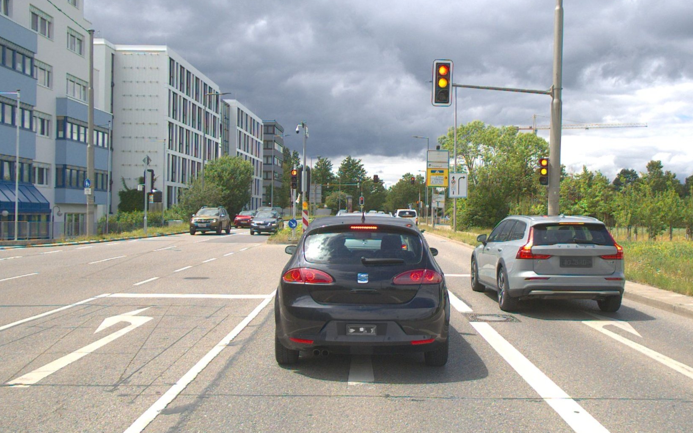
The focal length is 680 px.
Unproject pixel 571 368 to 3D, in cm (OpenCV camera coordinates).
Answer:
(222, 144, 668)

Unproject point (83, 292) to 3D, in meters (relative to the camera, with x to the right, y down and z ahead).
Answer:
(-5.01, 1.38, 13.24)

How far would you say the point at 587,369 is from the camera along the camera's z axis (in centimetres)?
660

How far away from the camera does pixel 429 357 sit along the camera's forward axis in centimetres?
685

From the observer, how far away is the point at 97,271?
17.6 meters

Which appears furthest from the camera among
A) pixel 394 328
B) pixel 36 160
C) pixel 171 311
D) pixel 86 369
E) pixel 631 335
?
pixel 36 160

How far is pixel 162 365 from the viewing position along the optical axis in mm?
6835

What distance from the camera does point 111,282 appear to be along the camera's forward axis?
14.8m

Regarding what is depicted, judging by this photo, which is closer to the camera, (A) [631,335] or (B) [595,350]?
(B) [595,350]

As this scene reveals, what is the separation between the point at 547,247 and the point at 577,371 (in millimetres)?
3683

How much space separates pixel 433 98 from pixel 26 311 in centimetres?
1432

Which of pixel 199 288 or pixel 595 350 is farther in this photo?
pixel 199 288

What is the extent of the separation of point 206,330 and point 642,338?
5.48m

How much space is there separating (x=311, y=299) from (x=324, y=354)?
516mm

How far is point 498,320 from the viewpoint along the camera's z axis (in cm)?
984

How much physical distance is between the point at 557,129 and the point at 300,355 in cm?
1777

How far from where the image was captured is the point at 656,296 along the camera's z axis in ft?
37.8

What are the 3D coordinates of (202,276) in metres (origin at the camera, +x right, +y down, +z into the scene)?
(-3.31, 1.32, 15.87)

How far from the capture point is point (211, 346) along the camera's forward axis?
773cm

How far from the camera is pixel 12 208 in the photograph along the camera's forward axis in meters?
45.4

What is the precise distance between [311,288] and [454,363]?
1714 mm

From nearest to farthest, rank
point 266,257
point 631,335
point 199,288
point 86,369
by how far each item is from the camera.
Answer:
1. point 86,369
2. point 631,335
3. point 199,288
4. point 266,257

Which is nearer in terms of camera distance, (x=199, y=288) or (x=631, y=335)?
(x=631, y=335)
